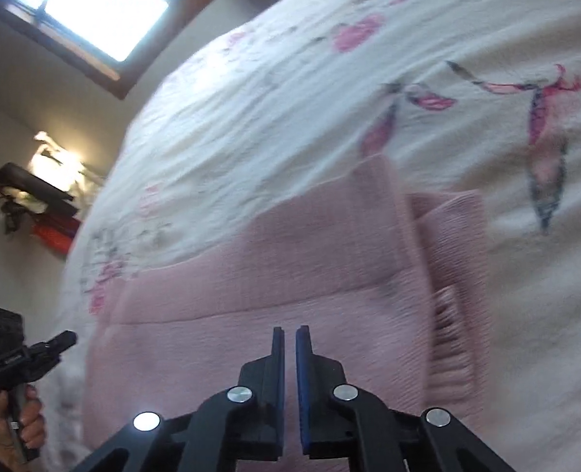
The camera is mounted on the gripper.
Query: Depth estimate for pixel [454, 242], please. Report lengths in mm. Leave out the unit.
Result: 135
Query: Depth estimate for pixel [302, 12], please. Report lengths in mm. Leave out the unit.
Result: 595
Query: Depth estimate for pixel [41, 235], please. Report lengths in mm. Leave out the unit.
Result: 1747
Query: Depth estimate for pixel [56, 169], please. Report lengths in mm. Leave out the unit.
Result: 2129
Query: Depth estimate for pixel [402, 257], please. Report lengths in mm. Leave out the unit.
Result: 145
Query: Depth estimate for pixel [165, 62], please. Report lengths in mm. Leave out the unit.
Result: 1661
